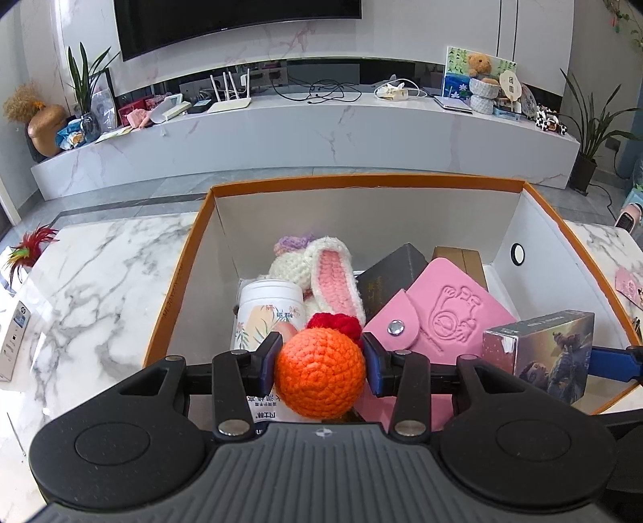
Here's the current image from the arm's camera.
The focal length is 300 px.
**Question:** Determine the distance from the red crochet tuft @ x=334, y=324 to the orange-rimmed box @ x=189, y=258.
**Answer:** 4 inches

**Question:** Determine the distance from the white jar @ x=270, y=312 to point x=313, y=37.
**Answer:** 55 inches

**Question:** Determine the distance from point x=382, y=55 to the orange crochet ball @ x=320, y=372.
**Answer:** 57 inches

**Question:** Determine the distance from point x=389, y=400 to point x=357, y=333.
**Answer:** 2 inches

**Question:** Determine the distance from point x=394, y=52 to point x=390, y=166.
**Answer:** 22 inches

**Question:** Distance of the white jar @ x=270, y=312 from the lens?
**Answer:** 7 inches

